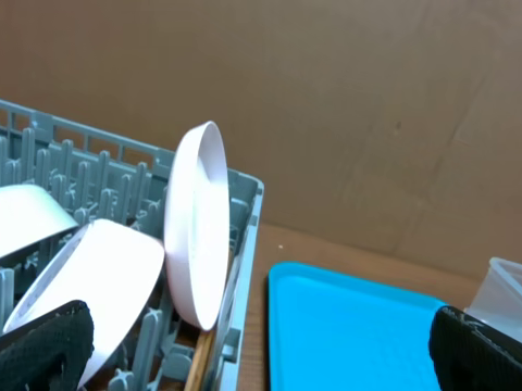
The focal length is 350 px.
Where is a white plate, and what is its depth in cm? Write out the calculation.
Location: (195, 298)
Edge pixels: (196, 127), (196, 326)
Span in pixels = 326 - 127 = 199 px
Real span: about 15.4 cm
Distance = focal length * real span / span in pixels = 350 * 15.4 / 199 = 27.1 cm
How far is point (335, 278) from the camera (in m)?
0.510
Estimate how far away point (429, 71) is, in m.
0.555
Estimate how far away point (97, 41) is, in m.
0.544
